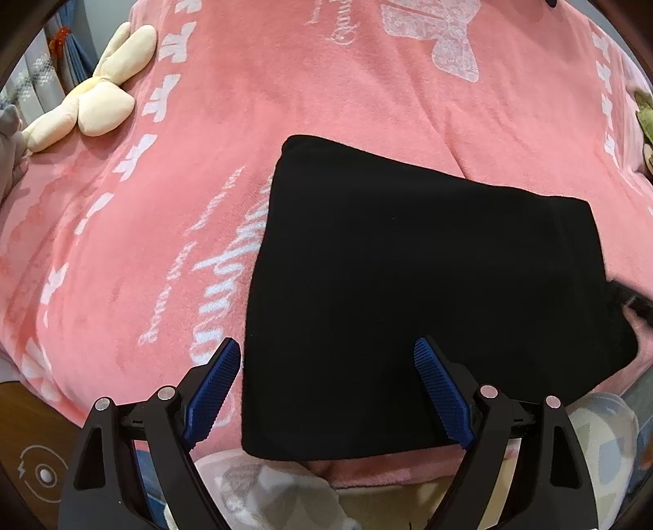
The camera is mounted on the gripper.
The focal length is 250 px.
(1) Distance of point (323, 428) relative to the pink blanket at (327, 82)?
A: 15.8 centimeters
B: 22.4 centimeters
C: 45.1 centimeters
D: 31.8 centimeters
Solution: C
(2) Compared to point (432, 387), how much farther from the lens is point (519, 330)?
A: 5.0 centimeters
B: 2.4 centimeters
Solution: B
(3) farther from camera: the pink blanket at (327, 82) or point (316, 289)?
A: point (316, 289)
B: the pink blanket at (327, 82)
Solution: B
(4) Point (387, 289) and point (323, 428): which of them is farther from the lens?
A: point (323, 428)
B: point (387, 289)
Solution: B
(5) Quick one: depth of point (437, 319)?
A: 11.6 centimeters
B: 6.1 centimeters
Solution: A
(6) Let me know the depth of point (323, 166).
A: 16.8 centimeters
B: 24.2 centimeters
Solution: A
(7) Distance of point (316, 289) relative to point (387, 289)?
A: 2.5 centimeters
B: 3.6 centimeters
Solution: B
